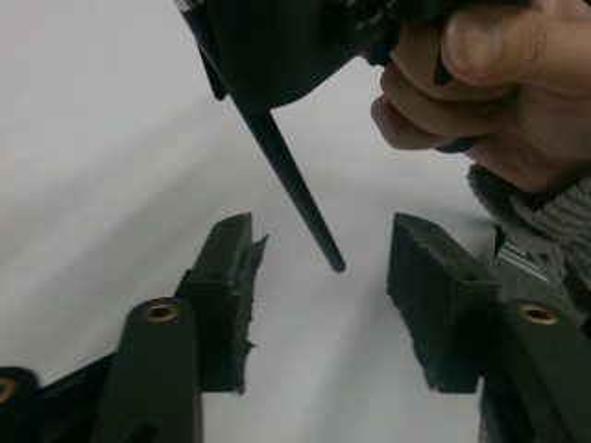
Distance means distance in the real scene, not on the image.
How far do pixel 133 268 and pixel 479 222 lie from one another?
263mm

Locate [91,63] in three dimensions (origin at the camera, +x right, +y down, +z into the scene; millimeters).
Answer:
(-173, -134, 334)

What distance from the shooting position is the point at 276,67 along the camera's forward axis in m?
0.081

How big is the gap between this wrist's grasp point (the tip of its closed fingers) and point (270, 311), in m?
0.117

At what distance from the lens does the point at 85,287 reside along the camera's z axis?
20.1 cm

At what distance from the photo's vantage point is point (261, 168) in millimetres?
299

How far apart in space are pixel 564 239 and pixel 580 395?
5.80 inches

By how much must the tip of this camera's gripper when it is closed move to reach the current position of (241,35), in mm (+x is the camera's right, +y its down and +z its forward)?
(-18, -43, -37)

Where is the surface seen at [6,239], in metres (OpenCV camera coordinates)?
(-0.152, 0.009, 0.206)

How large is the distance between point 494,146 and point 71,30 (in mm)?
376

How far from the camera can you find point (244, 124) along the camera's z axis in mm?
331

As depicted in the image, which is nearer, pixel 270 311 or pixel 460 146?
pixel 460 146

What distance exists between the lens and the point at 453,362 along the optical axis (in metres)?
0.080

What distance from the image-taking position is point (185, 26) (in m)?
0.423

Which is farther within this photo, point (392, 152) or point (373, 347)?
point (392, 152)

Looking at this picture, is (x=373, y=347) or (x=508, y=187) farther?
(x=373, y=347)

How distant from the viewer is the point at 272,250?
0.819ft

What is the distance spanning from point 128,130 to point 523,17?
25.9 cm

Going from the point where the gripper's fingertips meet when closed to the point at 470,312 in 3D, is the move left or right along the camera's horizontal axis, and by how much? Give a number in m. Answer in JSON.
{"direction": "right", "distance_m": 0.026}

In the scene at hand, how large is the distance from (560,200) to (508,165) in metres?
0.024

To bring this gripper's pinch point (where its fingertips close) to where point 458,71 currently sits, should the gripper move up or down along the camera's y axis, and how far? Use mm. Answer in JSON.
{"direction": "up", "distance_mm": 48}

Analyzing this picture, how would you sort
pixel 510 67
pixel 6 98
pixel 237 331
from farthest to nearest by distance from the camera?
1. pixel 6 98
2. pixel 510 67
3. pixel 237 331

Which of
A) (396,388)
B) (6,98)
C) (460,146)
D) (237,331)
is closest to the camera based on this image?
(237,331)

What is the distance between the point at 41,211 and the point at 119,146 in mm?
72

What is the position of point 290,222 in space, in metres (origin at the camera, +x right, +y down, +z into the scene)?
(-0.003, 0.001, 0.270)

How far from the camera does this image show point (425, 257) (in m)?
0.089

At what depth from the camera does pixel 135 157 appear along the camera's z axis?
0.891ft
